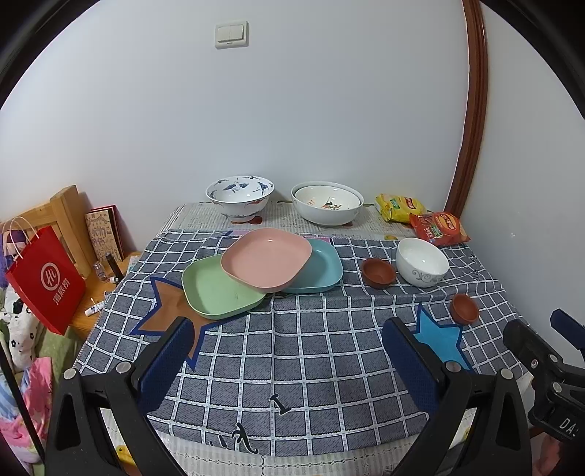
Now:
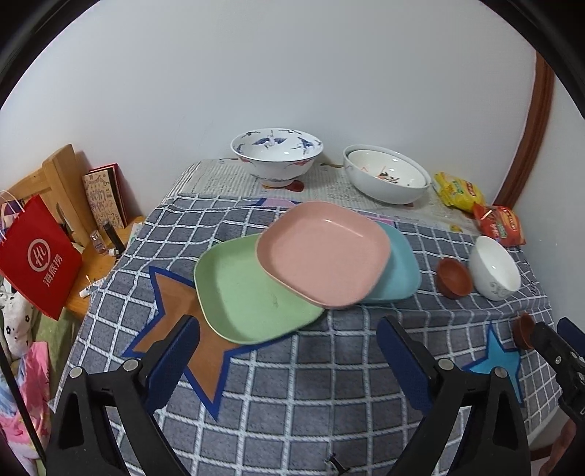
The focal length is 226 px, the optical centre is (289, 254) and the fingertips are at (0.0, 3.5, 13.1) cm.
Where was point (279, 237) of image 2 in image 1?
[237, 253]
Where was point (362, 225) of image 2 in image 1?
[294, 241]
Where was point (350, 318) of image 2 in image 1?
[286, 302]
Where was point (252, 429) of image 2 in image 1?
[217, 375]
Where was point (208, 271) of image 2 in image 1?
[191, 278]
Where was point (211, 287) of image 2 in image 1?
[193, 288]
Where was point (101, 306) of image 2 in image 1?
[115, 303]
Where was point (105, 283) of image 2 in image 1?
[117, 290]
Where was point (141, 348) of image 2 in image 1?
[144, 328]
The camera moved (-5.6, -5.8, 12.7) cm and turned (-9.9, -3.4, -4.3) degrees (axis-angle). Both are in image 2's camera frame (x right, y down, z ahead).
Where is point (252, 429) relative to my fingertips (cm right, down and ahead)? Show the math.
In image 1: (217, 375)
Lens distortion: too large to triangulate
Depth: about 16.5 cm
Right of the camera: about -3.5 cm
Down from the camera: about 16.6 cm
Offset = (right, down, depth) - fingertips = (-3.5, 16.6, 16.5) - (0.0, 3.5, 13.1) = (-3.5, 13.1, 3.4) cm
Would the fingertips close on that exact spot? no
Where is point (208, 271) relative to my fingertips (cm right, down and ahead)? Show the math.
In image 1: (191, 278)
Lens distortion: small
Without the rotation = (191, 278) rotated by (9.9, 3.4, 4.3) degrees = (207, 232)
Parallax in y = 232 - 271 = -39 px
Pixels from centre = 232 - 254 = -22 px
Depth = (focal length * move down - pixels from centre * move ahead) / parallax = (226 * (-5.8) - (-22) * 12.7) / (-39) = (-1310.8 - (-279.4)) / (-39) = -1031.4 / (-39) = 26.4 cm
Right of the camera: about -9.9 cm
Down from the camera: about 2.1 cm
Offset = (right, down, depth) - fingertips = (-9.9, 2.1, 26.4) - (0.0, 3.5, 13.1) = (-9.9, -1.4, 13.3) cm
Would the fingertips close on that exact spot? no
